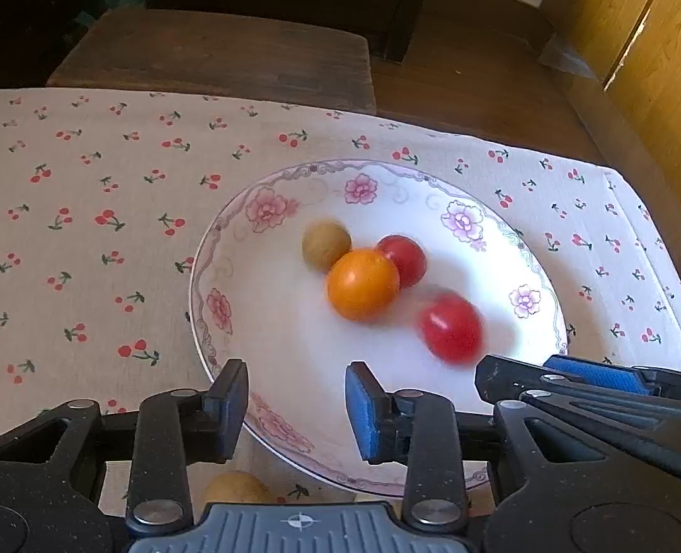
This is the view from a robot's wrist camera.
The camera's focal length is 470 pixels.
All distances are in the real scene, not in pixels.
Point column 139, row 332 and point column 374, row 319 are 11.6 cm apart.
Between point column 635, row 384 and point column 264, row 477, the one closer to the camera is point column 635, row 384.
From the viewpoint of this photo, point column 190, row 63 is 35.4 cm away.
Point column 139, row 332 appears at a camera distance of 20.9 cm.
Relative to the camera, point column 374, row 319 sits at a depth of 23.8 cm.
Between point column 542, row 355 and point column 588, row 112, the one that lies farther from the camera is point column 588, row 112.
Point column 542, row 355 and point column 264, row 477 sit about 14.6 cm from each other.
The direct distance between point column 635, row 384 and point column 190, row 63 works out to 38.2 cm.
